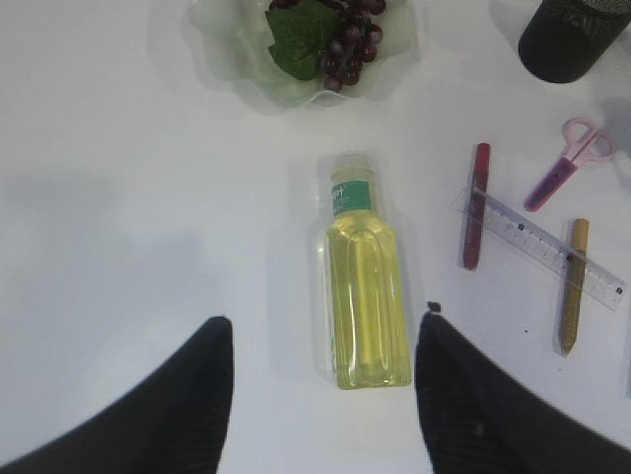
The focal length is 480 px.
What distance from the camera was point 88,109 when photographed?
1.656 feet

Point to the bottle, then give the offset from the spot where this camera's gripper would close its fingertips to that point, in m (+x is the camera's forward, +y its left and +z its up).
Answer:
(365,296), offset (0.284, -0.039, -0.031)

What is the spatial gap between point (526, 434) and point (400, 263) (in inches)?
15.29

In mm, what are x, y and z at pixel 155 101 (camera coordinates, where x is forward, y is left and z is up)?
(508, 168, 125)

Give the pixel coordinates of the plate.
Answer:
(237, 69)

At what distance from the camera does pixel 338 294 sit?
39.4cm

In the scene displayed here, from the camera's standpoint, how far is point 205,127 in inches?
19.67

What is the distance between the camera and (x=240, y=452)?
15.93 inches

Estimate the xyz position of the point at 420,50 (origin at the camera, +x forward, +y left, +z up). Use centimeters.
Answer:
(53.3, -11.4, 18.6)

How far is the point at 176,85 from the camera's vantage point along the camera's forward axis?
51.5cm

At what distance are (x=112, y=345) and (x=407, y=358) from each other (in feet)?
0.84

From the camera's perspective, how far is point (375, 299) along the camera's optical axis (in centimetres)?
40.6

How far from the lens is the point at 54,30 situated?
0.54 m

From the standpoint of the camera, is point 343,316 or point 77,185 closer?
point 343,316

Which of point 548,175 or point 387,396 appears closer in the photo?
point 387,396

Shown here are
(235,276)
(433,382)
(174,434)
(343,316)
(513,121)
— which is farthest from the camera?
(513,121)

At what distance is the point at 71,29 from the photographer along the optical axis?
1.758 ft

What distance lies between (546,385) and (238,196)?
327mm
